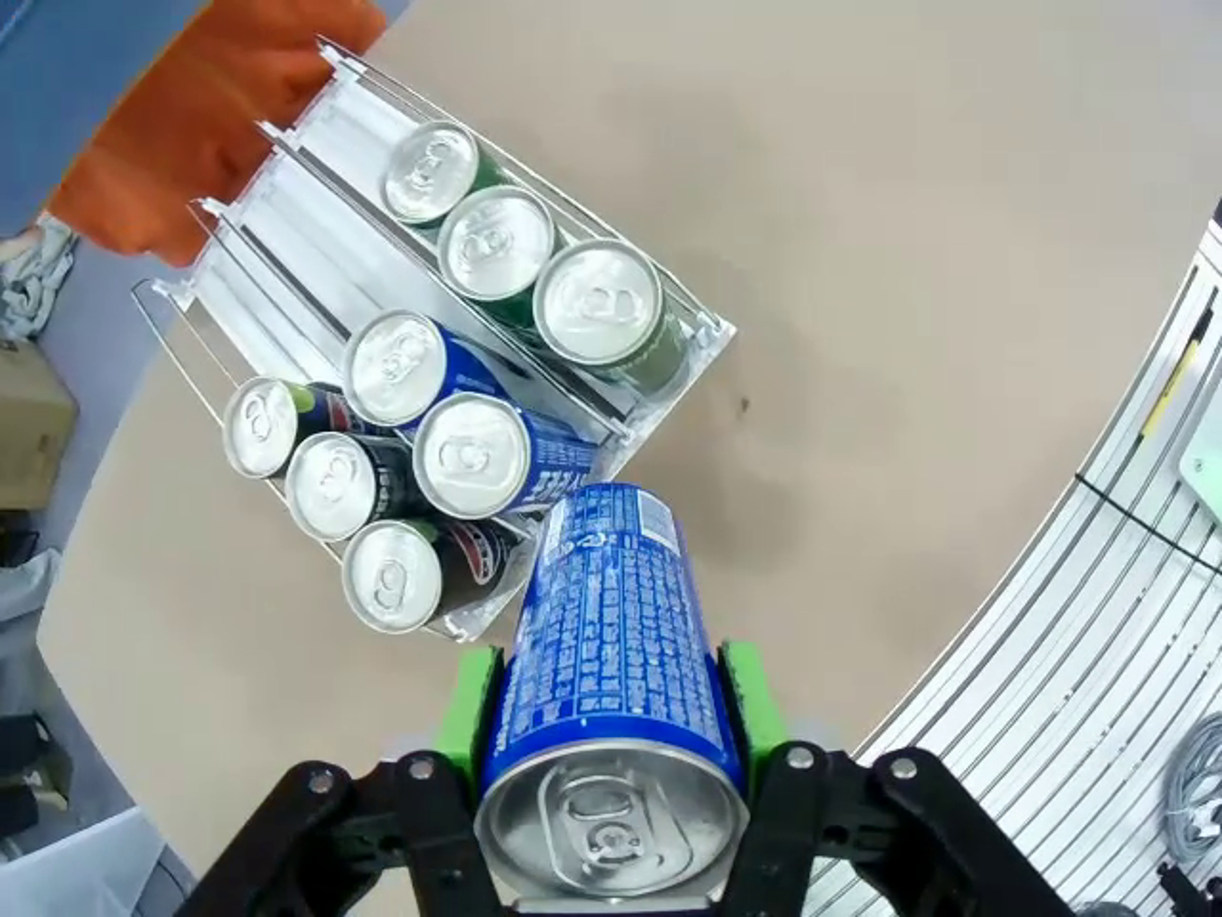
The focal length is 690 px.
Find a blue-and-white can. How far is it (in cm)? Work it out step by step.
Location: (405, 362)
Opposite edges: (399, 428), (450, 331)
Apparent span = sqrt((450 - 399)**2 + (428 - 331)**2) = 110 px
Actual span ~ 4.6 cm
Depth = focal length * actual span / apparent span = 690 * 4.6 / 110 = 28.9 cm
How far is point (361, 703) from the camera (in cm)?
44.0
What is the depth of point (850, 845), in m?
0.095
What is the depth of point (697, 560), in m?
0.399
